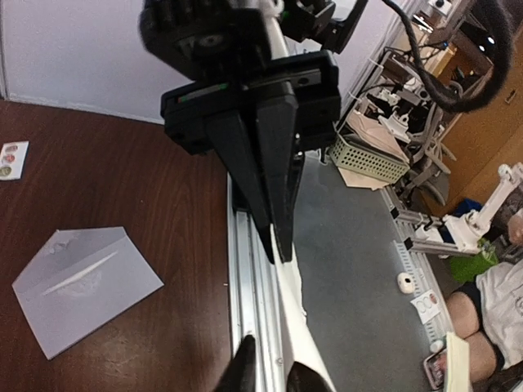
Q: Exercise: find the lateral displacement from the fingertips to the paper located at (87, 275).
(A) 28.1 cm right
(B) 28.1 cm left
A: B
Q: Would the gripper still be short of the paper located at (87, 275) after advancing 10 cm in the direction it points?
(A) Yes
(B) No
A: A
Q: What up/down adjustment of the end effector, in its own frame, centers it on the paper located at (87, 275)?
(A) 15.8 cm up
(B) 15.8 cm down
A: B
